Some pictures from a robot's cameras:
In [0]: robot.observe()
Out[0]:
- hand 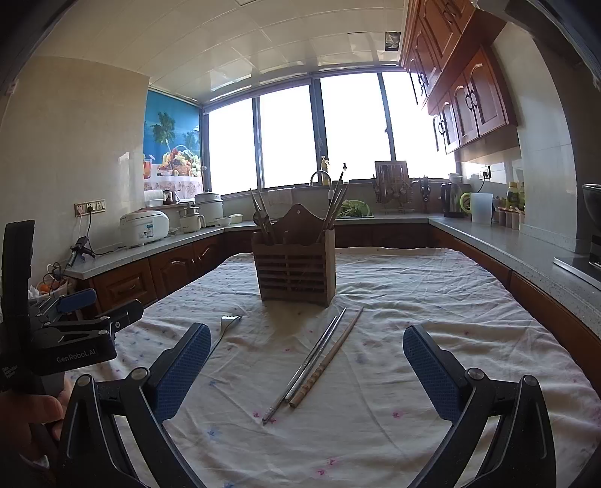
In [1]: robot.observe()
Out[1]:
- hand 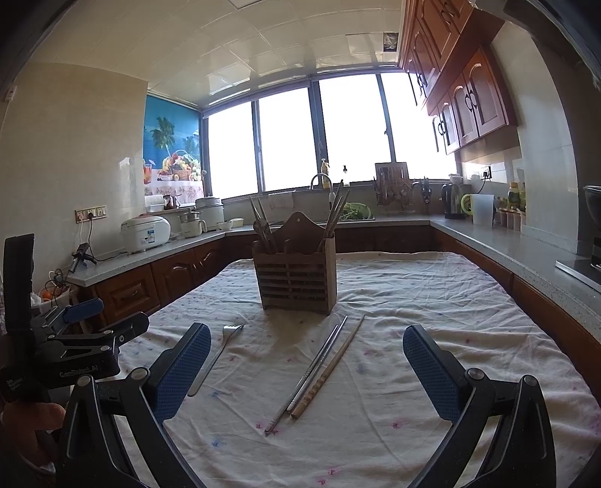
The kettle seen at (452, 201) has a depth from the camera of 1.20 m.
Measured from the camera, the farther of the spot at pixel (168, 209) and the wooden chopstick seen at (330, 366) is the spot at pixel (168, 209).
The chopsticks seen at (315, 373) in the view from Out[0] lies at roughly 0.24 m from the camera.
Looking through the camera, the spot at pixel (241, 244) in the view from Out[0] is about 1.63 m away.
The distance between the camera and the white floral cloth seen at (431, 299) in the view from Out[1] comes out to 0.40 m.
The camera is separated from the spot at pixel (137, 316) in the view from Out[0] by 0.16 m.
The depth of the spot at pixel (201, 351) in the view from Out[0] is 0.09 m.
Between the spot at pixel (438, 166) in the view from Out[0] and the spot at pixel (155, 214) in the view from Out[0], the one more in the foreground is the spot at pixel (155, 214) in the view from Out[0].
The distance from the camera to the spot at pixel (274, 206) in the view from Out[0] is 2.06 m.
